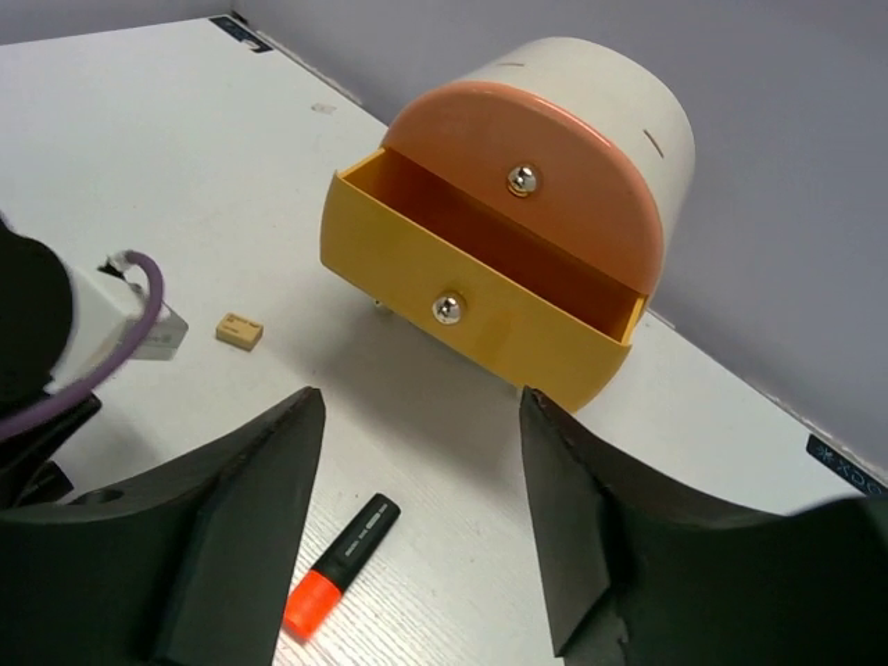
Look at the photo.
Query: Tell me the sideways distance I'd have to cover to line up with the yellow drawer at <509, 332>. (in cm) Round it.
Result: 5 centimeters right
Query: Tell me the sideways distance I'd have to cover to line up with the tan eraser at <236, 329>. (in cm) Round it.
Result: 17 centimeters left
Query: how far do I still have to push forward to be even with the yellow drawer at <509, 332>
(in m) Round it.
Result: 0.15 meters
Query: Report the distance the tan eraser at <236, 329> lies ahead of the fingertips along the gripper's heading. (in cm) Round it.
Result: 21 centimeters
